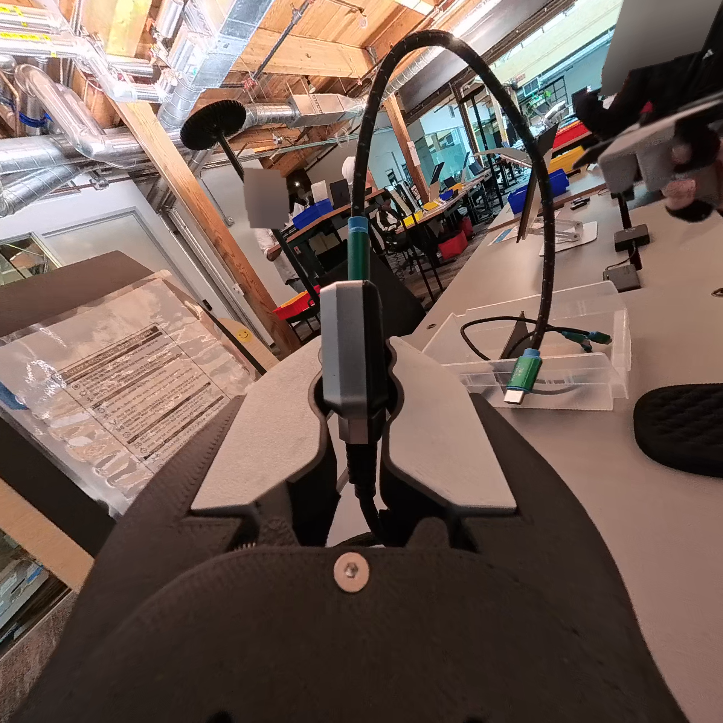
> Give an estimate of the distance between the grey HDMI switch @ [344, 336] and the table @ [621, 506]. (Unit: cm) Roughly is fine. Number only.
38
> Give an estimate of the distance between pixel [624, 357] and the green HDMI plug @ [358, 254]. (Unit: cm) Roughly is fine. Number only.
46
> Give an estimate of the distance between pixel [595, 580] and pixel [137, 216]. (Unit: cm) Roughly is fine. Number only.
469
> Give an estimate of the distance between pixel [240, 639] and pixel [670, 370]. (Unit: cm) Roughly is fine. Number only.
58
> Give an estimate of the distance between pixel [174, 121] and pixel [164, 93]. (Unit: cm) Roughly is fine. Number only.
63
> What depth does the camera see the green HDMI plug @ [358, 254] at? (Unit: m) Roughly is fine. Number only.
0.11
